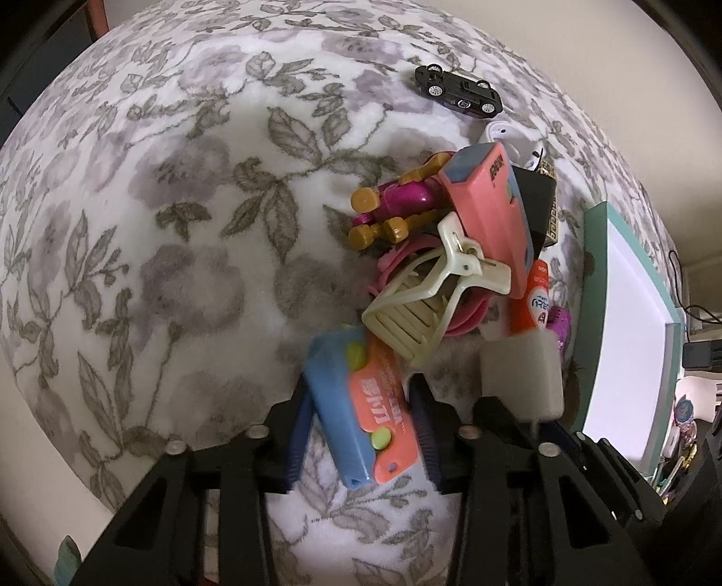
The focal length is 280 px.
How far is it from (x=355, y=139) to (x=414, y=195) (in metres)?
0.063

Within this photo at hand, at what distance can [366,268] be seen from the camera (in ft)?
0.423

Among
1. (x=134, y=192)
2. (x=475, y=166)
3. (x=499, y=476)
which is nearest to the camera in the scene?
(x=499, y=476)

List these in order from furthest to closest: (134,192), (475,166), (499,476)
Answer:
(134,192) > (475,166) > (499,476)

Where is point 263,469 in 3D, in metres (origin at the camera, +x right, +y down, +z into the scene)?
(-0.025, 0.042, 0.061)

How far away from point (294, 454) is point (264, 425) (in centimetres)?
1.5

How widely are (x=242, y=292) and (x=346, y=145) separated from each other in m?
0.095

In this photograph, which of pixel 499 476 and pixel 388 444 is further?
pixel 388 444

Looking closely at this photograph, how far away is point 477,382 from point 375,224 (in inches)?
3.96

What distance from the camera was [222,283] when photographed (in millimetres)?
114

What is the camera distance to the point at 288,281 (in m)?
0.121

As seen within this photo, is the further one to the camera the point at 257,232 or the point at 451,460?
the point at 257,232

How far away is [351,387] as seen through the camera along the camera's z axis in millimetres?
106

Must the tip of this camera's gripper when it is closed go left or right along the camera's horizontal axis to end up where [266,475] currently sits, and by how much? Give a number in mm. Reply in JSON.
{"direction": "left", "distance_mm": 24}

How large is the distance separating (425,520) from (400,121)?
246mm

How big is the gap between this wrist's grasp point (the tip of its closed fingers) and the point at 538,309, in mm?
106

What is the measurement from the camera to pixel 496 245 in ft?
0.316

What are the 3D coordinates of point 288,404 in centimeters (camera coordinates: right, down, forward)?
(-2.5, 3.3, 9.1)

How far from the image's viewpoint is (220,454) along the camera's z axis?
6.3 cm

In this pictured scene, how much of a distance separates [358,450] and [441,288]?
2.74 inches

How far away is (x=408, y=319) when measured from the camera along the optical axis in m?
0.095

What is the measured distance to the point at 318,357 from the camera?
4.23 inches

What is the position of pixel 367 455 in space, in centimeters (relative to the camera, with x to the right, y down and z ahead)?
(0.3, 5.9, 10.1)

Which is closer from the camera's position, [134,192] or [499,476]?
[499,476]

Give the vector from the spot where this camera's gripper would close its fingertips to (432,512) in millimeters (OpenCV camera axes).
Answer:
(44, 88, 0)

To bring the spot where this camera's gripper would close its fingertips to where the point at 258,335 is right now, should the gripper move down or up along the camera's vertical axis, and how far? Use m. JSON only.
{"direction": "up", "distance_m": 0.024}

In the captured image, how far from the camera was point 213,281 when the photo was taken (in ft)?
0.369
